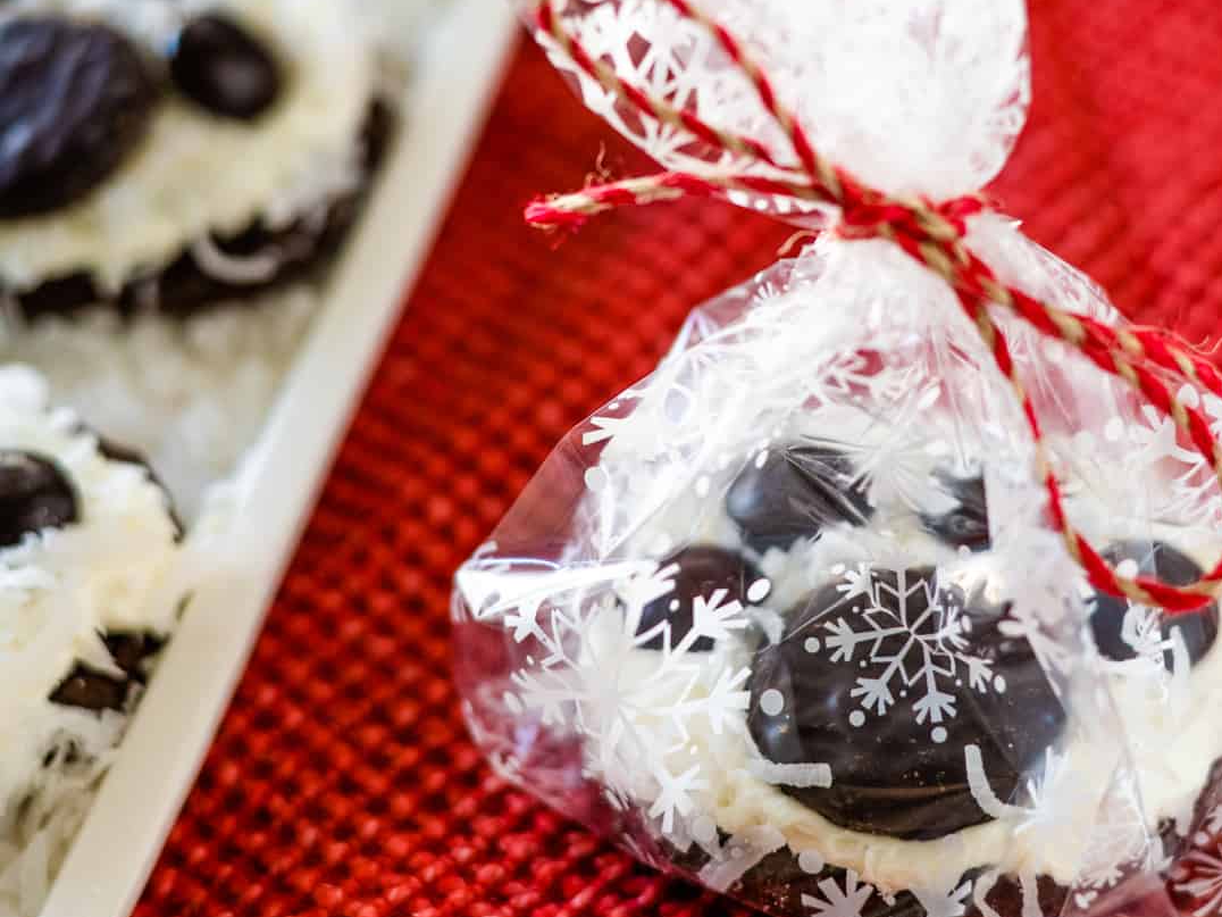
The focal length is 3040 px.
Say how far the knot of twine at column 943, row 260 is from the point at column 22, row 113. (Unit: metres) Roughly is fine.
That's roughly 0.15 metres.
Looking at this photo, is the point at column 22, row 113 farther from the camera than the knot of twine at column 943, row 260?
Yep.
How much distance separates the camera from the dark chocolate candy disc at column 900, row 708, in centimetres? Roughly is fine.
Maybe 36 centimetres.
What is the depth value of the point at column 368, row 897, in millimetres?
Somewhere near 396 millimetres.
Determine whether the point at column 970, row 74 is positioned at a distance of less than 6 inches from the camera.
Nope.
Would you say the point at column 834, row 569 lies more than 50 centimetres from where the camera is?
Nope.
